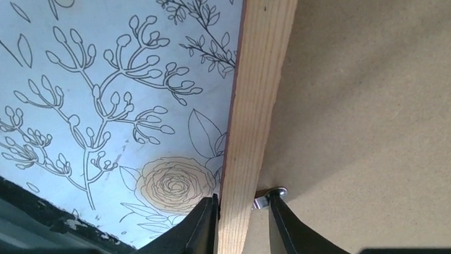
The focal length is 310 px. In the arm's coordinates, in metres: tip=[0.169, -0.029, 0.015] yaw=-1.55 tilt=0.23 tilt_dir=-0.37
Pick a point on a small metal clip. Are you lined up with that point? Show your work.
Small metal clip: pixel (280, 191)
Spot straight below the gripper: (244, 199)
Gap right in the picture ≈ 0.017 m
Gap up in the picture ≈ 0.004 m
Picture right, in the arm's axes = (cos(yaw), sin(yaw)) = (cos(-1.55), sin(-1.55)) = (0.021, -1.000)
Picture up, in the arm's axes = (-sin(yaw), cos(yaw)) = (1.000, 0.021)
Move = gap right · picture right + gap up · picture up = 0.017 · (0.021, -1.000) + 0.004 · (1.000, 0.021) = (0.004, -0.017) m
New position = tip + move = (0.169, -0.029) + (0.004, -0.017) = (0.173, -0.046) m
Distance to move = √(0.004² + (-0.017)²) = 0.017 m
Lined up (within 0.02 m)? 0.017 < 0.02, so yes
